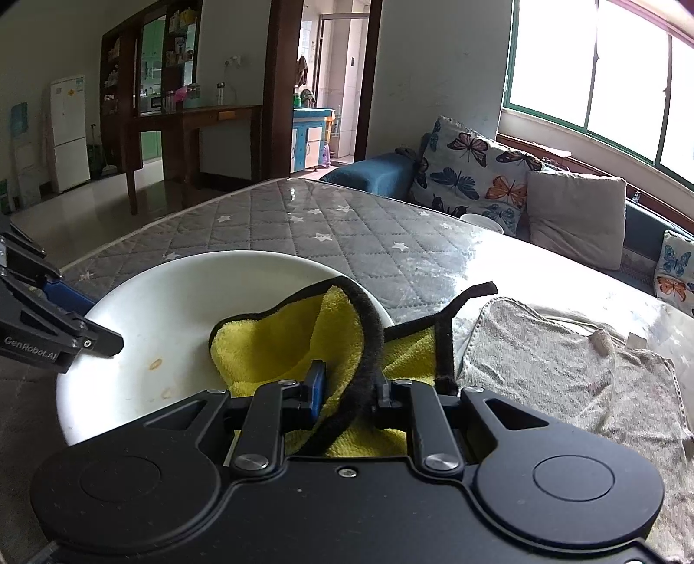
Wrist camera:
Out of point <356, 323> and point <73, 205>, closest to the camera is point <356, 323>.
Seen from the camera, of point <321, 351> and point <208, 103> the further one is point <208, 103>.
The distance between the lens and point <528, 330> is 29.0 centimeters.
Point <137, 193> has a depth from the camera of 249.4 centimeters.
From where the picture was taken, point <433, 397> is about 8.3 centimeters away.
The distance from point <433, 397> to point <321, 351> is 7.0 centimeters.
